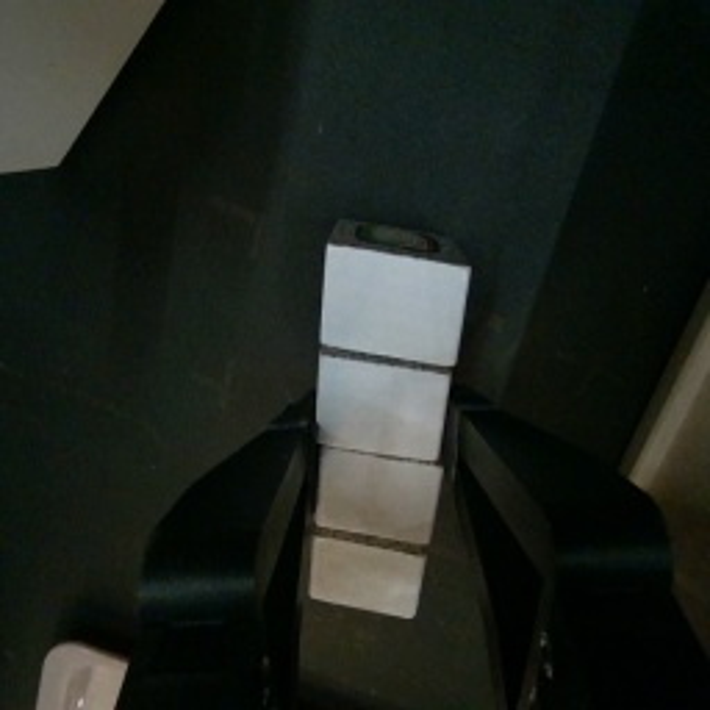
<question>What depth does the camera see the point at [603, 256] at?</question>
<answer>Along the camera's viewing axis, the point at [603, 256] is 5.8 in out.</answer>
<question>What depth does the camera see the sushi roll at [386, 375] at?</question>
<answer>Along the camera's viewing axis, the sushi roll at [386, 375] is 4.7 in out.</answer>
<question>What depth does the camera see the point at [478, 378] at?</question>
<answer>Along the camera's viewing axis, the point at [478, 378] is 6.4 in out.</answer>
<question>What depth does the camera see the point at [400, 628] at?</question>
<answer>Along the camera's viewing axis, the point at [400, 628] is 7.8 in out.</answer>
